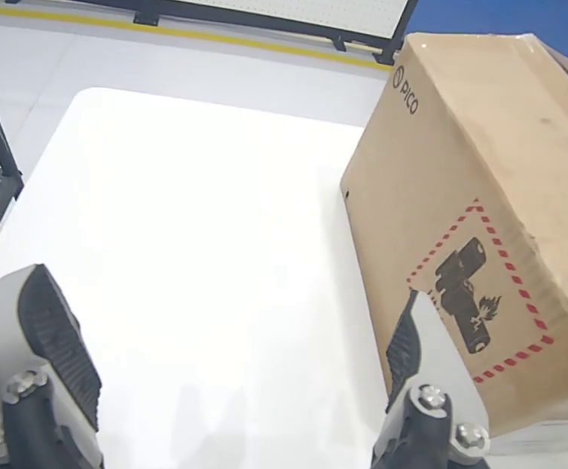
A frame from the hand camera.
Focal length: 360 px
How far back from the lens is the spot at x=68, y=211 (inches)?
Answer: It's 12.8 inches away.
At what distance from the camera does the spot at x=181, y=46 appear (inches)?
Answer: I'd estimate 78.7 inches.
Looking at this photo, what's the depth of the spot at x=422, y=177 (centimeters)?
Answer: About 28.3 centimeters from the camera.
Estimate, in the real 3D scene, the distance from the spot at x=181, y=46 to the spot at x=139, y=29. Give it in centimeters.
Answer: Around 28.1 centimeters, point to point.
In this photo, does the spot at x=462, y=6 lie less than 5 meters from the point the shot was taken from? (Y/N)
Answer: Y
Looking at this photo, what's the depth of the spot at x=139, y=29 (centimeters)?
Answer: Its depth is about 202.6 centimeters.
